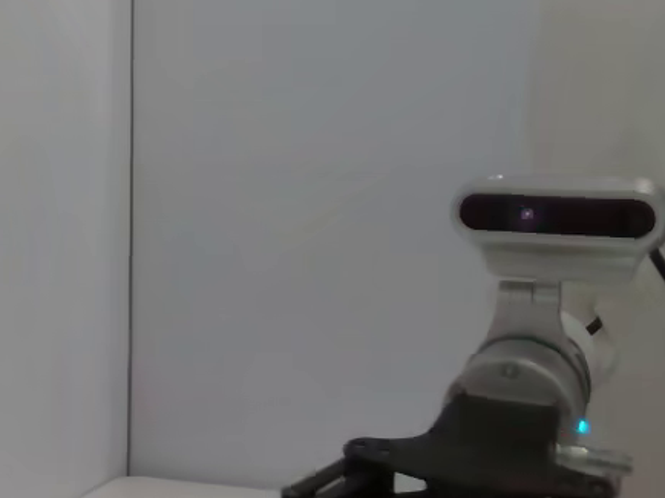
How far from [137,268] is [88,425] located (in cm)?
15.9

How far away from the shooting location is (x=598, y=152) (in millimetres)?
1585

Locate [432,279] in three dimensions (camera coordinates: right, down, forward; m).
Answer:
(0.091, 0.028, 0.853)

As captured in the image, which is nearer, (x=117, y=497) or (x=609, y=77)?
(x=117, y=497)

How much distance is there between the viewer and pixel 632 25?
155.6 centimetres

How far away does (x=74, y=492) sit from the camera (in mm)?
851

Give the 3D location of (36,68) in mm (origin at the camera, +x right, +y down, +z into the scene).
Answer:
(-243, -149, 755)

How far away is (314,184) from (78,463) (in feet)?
1.111

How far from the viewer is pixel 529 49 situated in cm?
81.6

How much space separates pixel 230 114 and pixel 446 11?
8.68 inches

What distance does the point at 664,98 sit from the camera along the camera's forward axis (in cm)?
155.5

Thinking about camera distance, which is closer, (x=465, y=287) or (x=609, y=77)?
(x=465, y=287)

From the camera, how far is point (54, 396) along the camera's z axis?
811mm

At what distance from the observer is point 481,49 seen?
2.708 ft

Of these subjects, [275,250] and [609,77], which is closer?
[275,250]

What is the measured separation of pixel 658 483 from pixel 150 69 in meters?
1.135

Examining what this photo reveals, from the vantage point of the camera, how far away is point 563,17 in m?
1.577

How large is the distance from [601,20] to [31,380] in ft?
3.797

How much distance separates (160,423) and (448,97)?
1.401 feet

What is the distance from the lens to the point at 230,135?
888 mm

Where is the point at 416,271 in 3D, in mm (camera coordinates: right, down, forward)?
(76, 21, 856)
